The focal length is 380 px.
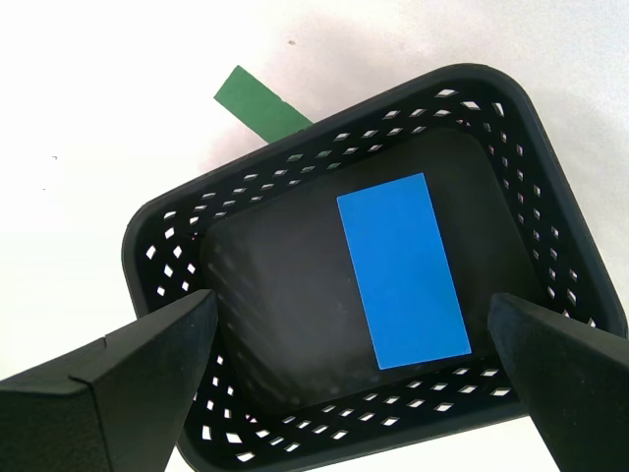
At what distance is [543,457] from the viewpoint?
0.19m

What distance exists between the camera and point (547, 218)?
0.16 meters

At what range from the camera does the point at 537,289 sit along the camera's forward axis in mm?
191

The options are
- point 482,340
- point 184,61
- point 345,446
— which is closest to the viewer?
point 345,446

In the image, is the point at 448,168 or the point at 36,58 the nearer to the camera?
the point at 448,168

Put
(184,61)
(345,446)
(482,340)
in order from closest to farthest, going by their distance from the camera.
(345,446) → (482,340) → (184,61)

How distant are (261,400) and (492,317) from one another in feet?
0.50

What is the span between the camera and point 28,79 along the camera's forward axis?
0.26m

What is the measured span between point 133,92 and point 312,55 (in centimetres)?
11.7

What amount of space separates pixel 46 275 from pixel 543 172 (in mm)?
288

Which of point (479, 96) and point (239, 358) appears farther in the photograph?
point (239, 358)

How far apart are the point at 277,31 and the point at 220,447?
22.7 cm

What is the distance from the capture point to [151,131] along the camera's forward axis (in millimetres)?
237

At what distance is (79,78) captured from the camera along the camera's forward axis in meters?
0.25

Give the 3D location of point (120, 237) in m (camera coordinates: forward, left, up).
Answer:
(0.238, 0.126, 0.000)

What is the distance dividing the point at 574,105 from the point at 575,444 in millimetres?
182

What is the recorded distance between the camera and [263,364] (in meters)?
0.21

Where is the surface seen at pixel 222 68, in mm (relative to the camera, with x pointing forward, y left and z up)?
(231, 60, 103)

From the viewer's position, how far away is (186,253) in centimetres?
20.9

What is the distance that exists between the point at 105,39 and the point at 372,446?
0.28m

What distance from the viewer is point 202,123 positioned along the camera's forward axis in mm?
231

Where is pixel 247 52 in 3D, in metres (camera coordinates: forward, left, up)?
(0.228, 0.044, 0.112)
